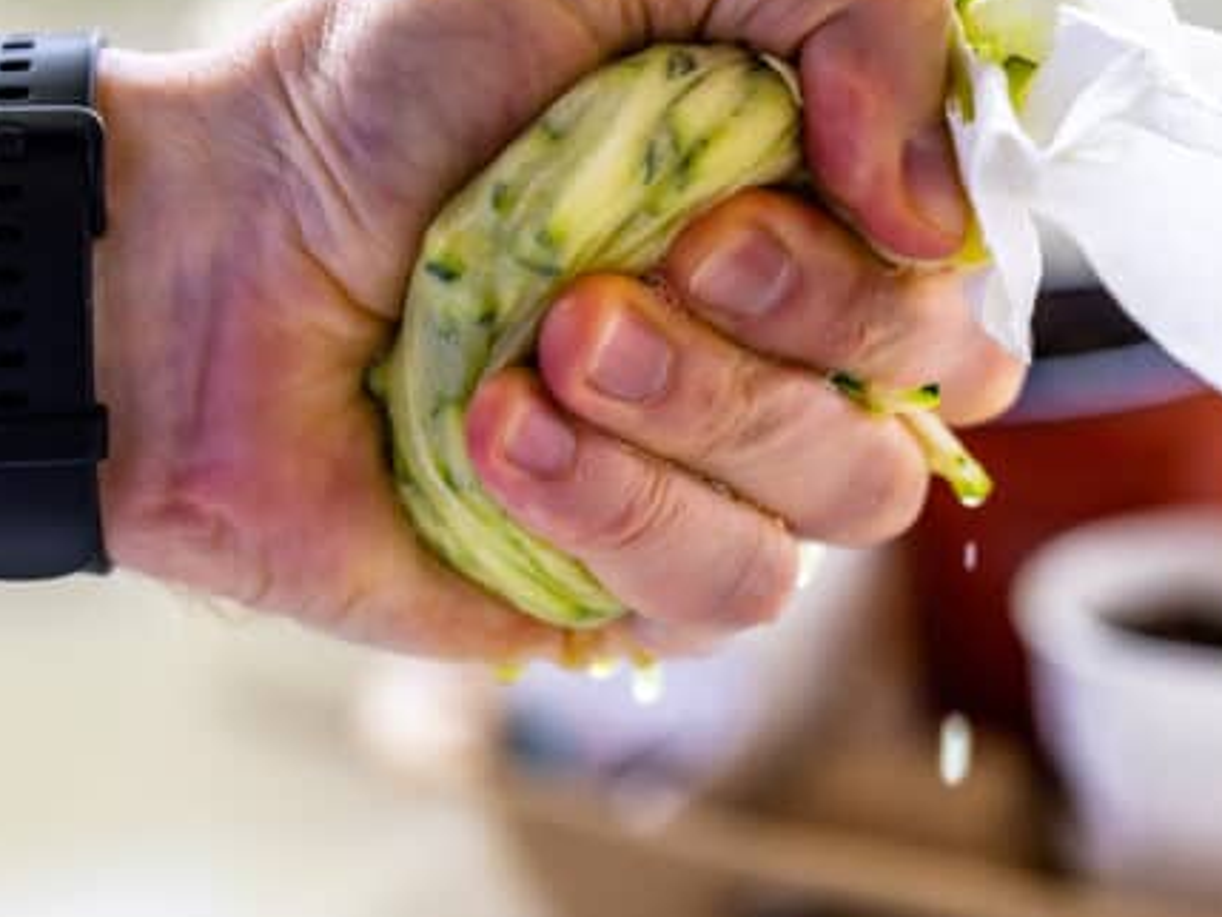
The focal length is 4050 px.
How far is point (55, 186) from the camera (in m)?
0.496
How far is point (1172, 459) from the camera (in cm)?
75.4
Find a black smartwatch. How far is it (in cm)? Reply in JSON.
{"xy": [12, 303], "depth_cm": 49.5}
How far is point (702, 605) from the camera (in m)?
0.515
